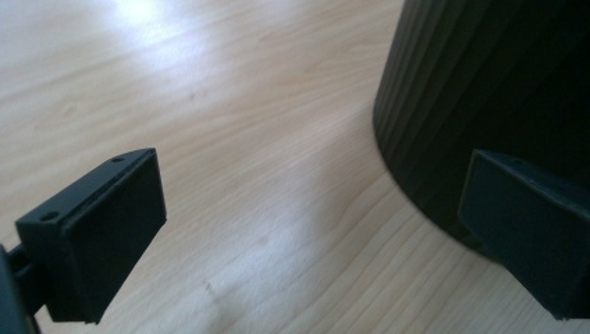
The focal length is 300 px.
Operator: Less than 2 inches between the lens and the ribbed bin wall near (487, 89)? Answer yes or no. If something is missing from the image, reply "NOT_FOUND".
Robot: no
